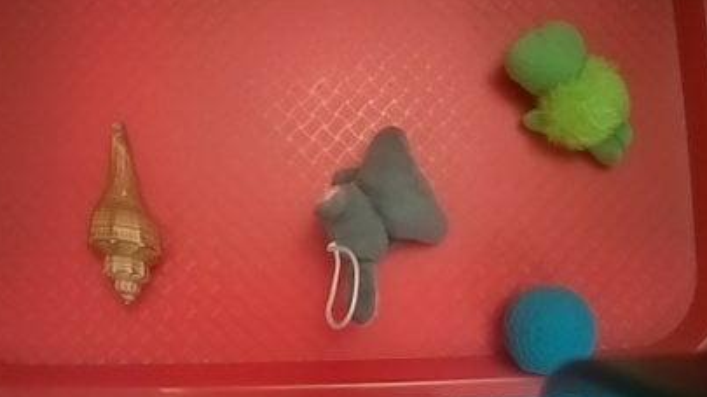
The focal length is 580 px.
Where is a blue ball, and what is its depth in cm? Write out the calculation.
Position in the image: (549, 329)
Edges: (507, 346), (591, 308)
Apparent size = sqrt((591 - 507)^2 + (346 - 308)^2) = 92 px
True size: about 4.3 cm
Distance from the camera = focal length * true size / apparent size = 580 * 4.3 / 92 = 27.1 cm
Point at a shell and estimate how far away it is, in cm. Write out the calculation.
Position in the image: (123, 219)
Edges: (89, 224), (144, 206)
Apparent size = sqrt((144 - 89)^2 + (224 - 206)^2) = 58 px
True size: about 2.7 cm
Distance from the camera = focal length * true size / apparent size = 580 * 2.7 / 58 = 27.0 cm
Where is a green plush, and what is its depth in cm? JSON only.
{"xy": [571, 93], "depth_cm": 27.1}
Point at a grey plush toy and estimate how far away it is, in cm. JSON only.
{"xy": [383, 212], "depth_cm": 26.1}
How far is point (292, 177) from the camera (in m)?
0.29
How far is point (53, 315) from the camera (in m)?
0.28
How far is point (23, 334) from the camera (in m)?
0.28
